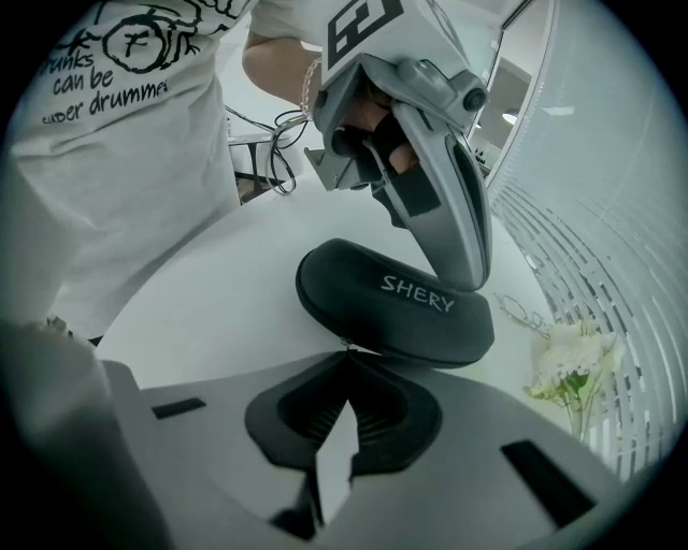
> Which has the lower depth value, the table near 216,313 or the spot at 328,202?
The table near 216,313, by the look of it.
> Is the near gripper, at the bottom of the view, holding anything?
No, its jaws don't appear to be gripping anything, though a dark case lies just beyond them.
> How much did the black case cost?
Can't tell from the photo.
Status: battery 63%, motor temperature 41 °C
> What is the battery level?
The battery level is 63%.
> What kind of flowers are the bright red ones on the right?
The flowers are whitish, not red.
> which one closer to camera, the spot at 450,271 or the spot at 247,319?
The spot at 450,271, I think.
